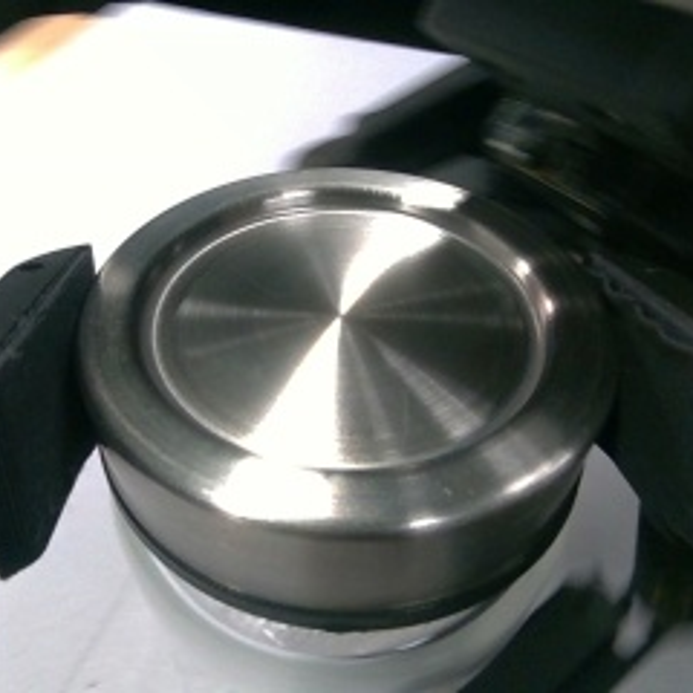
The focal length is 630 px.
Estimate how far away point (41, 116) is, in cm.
44.8
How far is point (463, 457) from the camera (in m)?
0.076
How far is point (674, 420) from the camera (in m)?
0.081
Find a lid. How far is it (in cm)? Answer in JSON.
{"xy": [345, 353], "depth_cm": 8.7}
